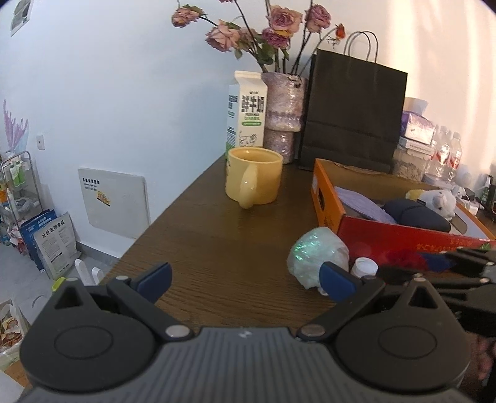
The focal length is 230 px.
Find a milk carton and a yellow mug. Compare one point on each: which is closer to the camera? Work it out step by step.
Milk carton: pixel (248, 115), depth ≈ 51.4 cm
Yellow mug: pixel (253, 180), depth ≈ 33.5 cm
Compare the depths: 33.5 < 51.4
Closer to the camera: yellow mug
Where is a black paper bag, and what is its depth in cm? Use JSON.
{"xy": [353, 115], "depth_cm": 51.4}
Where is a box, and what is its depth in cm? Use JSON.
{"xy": [387, 242], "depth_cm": 24.2}
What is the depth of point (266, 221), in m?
0.35
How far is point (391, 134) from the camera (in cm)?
50.1
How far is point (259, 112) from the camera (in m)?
0.52
